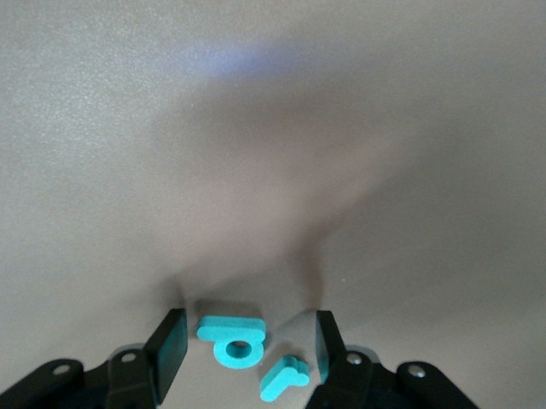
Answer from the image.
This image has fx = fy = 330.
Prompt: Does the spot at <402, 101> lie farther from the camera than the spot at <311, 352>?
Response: no

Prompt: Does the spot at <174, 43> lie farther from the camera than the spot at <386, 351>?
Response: no

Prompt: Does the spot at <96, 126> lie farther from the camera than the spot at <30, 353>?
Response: no

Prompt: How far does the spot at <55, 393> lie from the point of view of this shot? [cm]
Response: 9.6 centimeters

